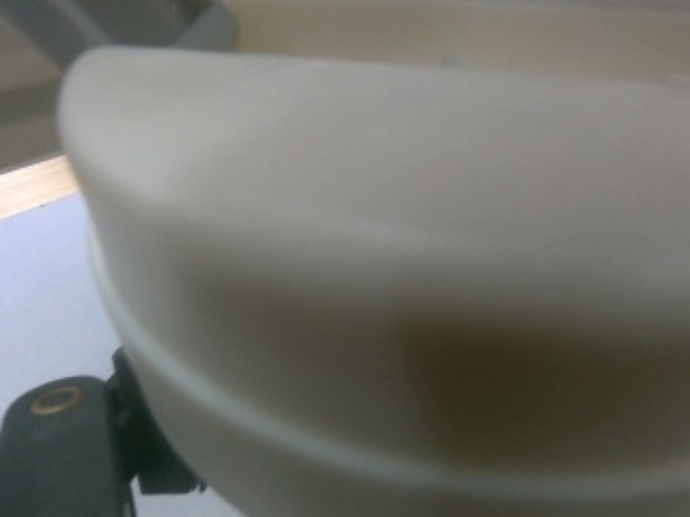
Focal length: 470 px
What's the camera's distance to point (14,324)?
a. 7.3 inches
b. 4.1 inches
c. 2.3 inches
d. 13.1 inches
a. 7.3 inches
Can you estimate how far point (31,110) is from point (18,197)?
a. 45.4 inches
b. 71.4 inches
a. 45.4 inches
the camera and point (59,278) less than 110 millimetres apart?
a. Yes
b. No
b. No
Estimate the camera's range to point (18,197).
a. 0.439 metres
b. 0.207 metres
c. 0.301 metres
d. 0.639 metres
c. 0.301 metres
